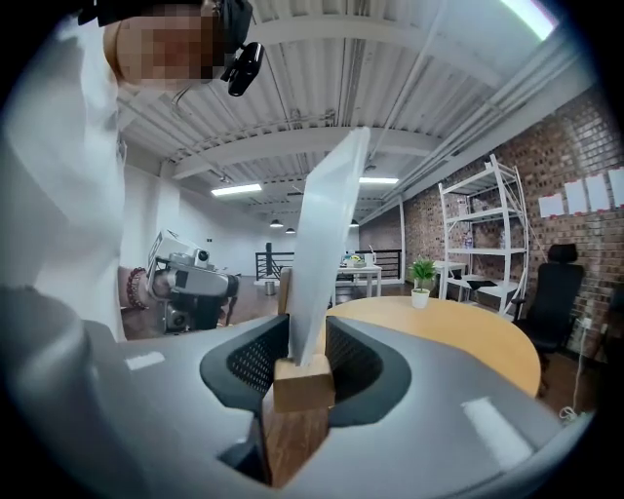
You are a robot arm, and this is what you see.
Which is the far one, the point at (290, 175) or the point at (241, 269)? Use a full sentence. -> Depth comparison of the point at (290, 175) and the point at (241, 269): the farther is the point at (241, 269).
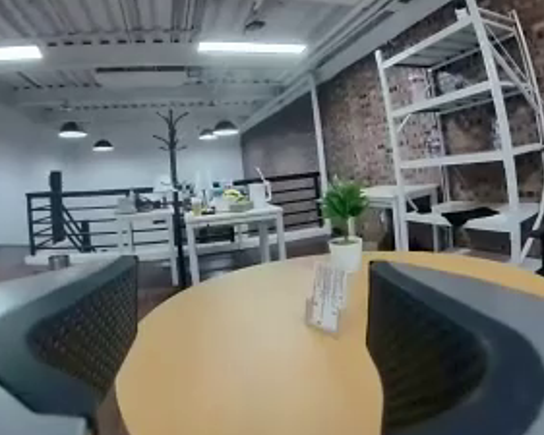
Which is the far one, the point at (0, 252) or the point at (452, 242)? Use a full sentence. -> Depth comparison of the point at (0, 252) and the point at (452, 242): the farther is the point at (0, 252).
